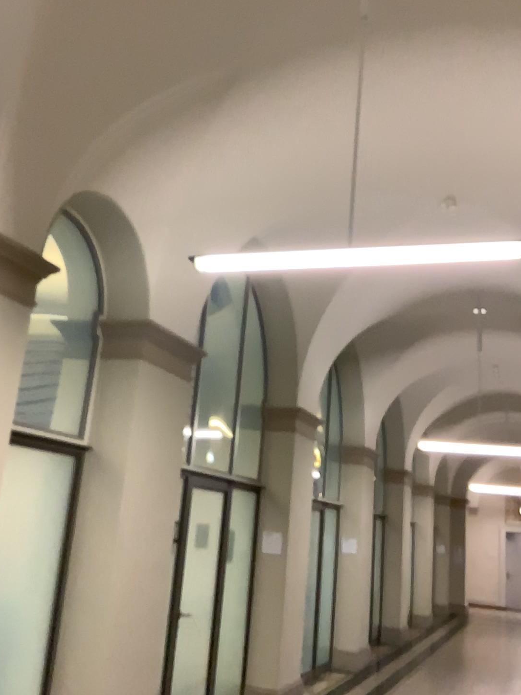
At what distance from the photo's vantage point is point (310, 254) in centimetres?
350

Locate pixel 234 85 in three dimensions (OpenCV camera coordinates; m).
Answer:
(-0.16, -1.64, 4.74)

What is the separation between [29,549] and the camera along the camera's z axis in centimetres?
471

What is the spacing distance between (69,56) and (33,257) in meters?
1.04

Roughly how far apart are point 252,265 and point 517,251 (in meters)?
1.19

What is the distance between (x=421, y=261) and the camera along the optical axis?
11.0ft

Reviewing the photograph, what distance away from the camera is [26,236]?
3893 millimetres

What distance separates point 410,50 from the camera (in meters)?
4.69

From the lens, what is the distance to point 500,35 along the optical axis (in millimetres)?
4346

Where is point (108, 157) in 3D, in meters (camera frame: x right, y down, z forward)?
(-0.91, -1.14, 4.54)

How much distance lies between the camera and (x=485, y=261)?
330 cm

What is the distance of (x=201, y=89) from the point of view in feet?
15.2

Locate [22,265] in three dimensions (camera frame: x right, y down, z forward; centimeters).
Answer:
(-121, -42, 388)

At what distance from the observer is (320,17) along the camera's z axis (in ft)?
14.4
